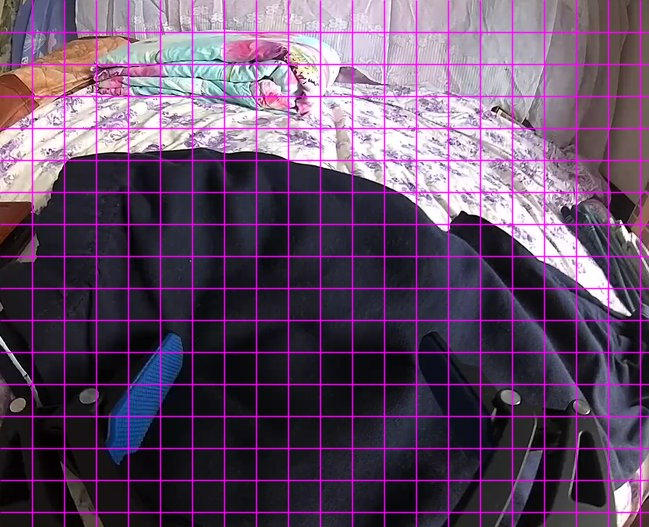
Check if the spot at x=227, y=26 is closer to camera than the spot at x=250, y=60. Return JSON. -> {"answer": false}
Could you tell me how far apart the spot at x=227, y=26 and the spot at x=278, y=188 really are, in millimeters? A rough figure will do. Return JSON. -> {"answer_mm": 811}
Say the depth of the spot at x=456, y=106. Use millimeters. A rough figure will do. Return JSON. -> {"answer_mm": 628}
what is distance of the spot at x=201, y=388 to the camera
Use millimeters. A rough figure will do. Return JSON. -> {"answer_mm": 93}
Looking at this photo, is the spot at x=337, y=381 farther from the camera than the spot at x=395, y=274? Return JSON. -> {"answer": false}
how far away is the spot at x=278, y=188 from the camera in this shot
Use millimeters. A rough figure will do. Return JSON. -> {"answer_mm": 140}
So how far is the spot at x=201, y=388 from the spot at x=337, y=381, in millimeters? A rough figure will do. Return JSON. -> {"answer_mm": 51}
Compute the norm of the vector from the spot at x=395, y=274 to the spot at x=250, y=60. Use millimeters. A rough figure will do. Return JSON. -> {"answer_mm": 407}
